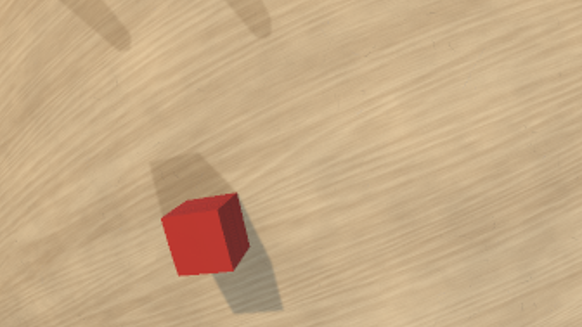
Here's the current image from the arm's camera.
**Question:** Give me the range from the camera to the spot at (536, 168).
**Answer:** 18.2 centimeters

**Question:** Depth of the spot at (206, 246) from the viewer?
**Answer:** 18.7 centimeters

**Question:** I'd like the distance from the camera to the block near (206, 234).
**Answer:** 18.6 centimeters

